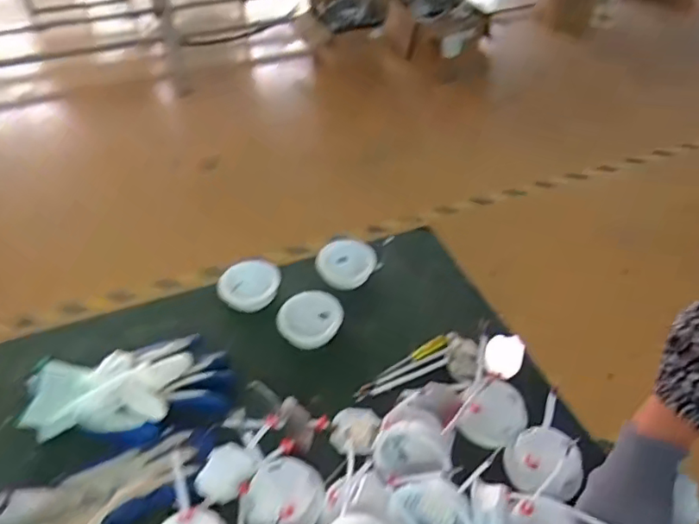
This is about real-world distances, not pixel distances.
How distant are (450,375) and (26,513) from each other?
41.9cm

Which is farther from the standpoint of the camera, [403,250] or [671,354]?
[403,250]

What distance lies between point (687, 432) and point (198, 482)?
41.8 cm

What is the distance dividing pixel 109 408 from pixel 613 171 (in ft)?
8.54

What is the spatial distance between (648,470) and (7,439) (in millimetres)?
593

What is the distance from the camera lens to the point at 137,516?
0.51 meters

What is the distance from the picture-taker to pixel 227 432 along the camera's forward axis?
0.58 m

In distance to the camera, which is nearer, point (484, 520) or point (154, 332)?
point (484, 520)

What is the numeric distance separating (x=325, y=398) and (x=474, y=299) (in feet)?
0.85

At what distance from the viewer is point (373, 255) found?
0.75 m

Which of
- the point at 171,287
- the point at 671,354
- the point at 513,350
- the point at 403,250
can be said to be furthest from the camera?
the point at 171,287

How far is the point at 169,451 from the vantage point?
0.53 meters

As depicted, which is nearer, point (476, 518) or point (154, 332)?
point (476, 518)

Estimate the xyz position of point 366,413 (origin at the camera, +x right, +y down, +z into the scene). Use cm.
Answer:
(1.7, 15.8, 58.3)

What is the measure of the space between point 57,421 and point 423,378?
382 millimetres

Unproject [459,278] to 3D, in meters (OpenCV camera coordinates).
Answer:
(0.148, 0.022, 0.755)

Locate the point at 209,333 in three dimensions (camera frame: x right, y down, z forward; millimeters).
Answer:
(-184, 94, 735)

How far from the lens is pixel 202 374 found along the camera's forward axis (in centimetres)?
59.6

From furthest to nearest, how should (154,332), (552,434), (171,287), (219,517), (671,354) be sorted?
(171,287) > (154,332) > (552,434) > (219,517) > (671,354)

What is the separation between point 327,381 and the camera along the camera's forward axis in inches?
31.54

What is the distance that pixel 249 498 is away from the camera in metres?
0.52

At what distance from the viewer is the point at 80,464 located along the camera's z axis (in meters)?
0.57

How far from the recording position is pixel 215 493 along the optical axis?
0.52m
